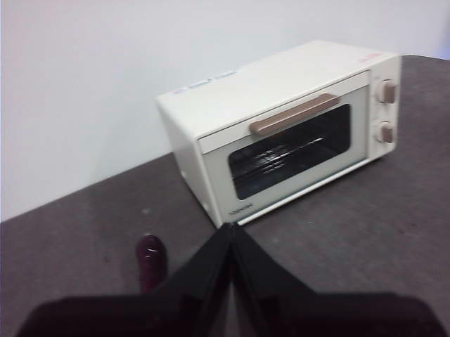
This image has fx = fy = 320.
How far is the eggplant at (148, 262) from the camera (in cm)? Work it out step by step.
Real span ≈ 4.6 cm
Edge pixels: (137, 264), (167, 260)
Span in the image = √((167 - 137)² + (264 - 260)²) = 30 px
Depth = focal length · real span / span in the image = 320 · 4.6 / 30 = 49.1 cm
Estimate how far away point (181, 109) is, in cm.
51.1
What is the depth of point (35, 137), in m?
0.688
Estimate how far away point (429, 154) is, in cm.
60.4
